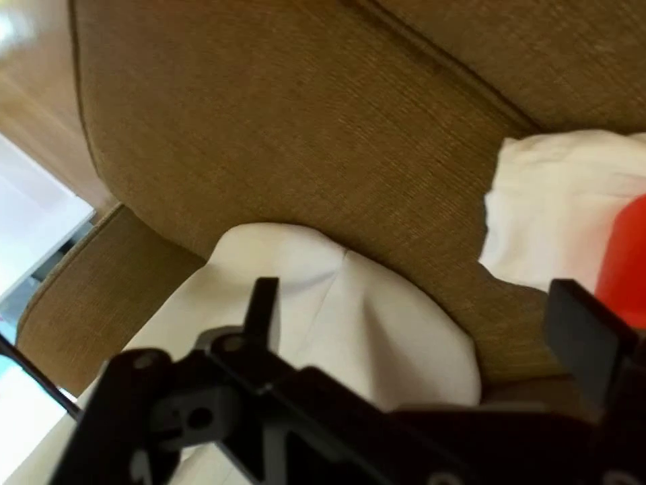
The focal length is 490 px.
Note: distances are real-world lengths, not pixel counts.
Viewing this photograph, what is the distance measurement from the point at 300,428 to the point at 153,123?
1.567 ft

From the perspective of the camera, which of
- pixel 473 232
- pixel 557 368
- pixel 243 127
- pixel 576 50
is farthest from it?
pixel 557 368

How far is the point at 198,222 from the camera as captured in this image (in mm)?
637

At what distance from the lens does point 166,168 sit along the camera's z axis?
56.5cm

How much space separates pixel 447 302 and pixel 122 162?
16.96 inches

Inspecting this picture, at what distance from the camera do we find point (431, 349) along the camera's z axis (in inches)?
18.90

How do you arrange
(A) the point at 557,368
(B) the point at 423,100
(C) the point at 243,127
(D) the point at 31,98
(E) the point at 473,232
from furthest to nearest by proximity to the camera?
(D) the point at 31,98 > (A) the point at 557,368 > (C) the point at 243,127 > (E) the point at 473,232 > (B) the point at 423,100

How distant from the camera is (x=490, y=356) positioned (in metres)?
0.512

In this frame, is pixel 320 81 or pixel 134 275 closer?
pixel 320 81

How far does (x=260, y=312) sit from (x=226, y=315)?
32.8cm

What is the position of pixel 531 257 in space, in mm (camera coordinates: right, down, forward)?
(133, 10, 316)

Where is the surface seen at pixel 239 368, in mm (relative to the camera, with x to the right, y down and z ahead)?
(-18, 27, 106)

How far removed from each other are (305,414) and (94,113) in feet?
1.875

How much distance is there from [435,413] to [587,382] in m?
0.065

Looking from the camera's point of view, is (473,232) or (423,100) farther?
(473,232)

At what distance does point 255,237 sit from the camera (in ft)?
1.738

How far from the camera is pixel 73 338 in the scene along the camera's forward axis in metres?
0.740

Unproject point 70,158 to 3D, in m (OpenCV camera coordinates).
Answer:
(-1.216, -0.404, 2.373)

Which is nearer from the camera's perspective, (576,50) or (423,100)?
(576,50)

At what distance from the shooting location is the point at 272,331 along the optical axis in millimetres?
133

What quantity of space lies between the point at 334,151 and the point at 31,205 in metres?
2.851

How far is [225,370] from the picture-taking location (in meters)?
0.107

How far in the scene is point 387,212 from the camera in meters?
0.407
